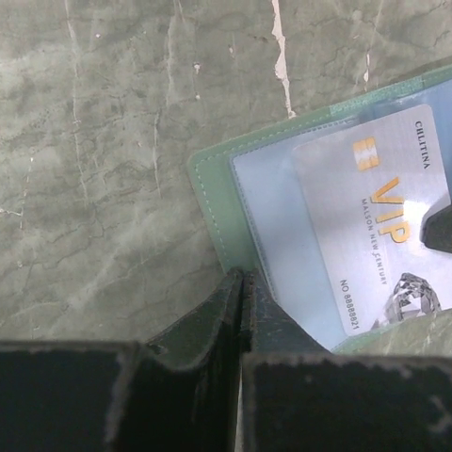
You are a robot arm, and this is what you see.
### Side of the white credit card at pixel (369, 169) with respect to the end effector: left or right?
right

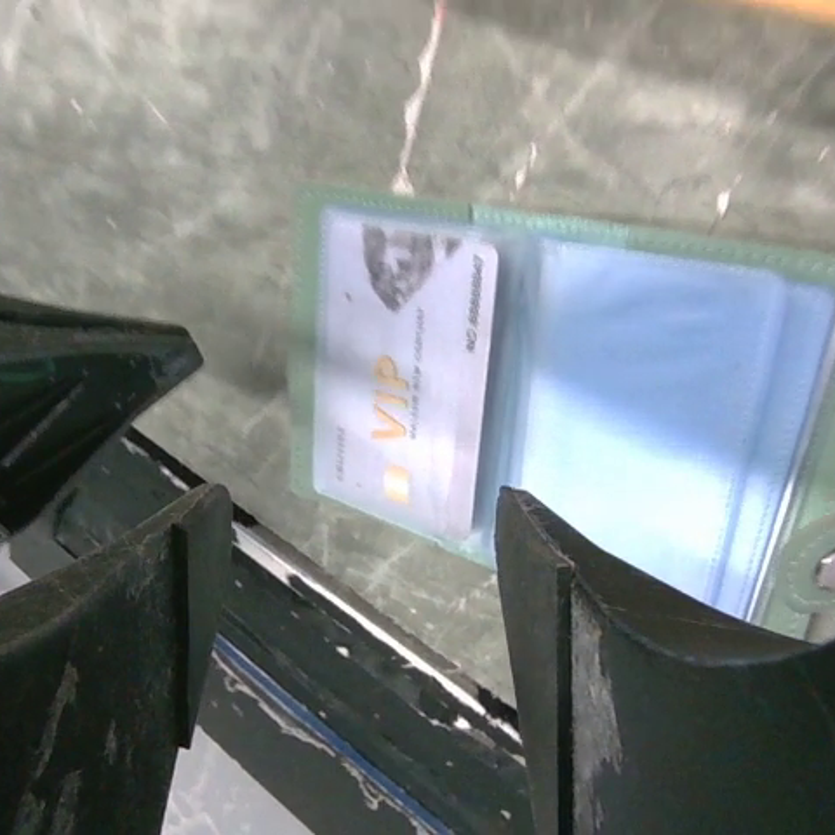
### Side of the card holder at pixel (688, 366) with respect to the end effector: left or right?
right

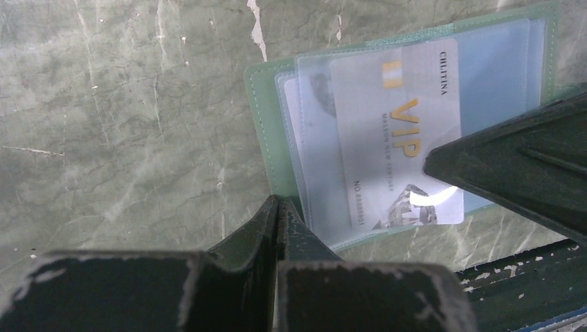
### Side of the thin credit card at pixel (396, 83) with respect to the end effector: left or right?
right

